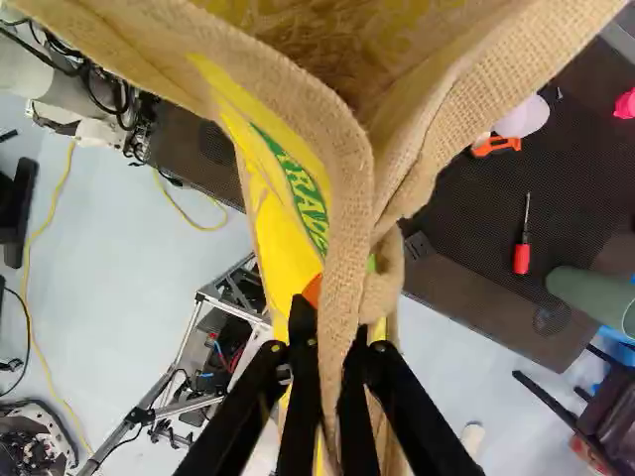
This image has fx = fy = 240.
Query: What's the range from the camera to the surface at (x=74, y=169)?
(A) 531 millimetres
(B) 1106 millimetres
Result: (B)
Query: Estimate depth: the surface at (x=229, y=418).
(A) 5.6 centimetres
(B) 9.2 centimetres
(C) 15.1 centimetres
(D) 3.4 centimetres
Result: (B)
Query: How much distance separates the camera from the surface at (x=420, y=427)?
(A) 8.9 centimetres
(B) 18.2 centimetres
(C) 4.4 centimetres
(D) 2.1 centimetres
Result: (A)
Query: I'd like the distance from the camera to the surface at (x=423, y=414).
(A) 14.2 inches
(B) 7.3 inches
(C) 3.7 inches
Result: (C)
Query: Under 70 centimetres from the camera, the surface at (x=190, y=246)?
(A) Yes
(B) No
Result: (B)
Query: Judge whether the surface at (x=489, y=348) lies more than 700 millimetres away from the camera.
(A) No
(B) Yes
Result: (B)
